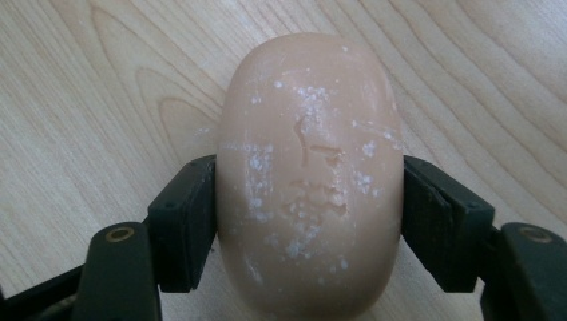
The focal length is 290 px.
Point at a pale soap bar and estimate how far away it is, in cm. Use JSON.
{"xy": [309, 165], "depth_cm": 6.9}
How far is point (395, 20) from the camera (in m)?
0.11
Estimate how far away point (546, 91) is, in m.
0.11
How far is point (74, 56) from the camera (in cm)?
11.2
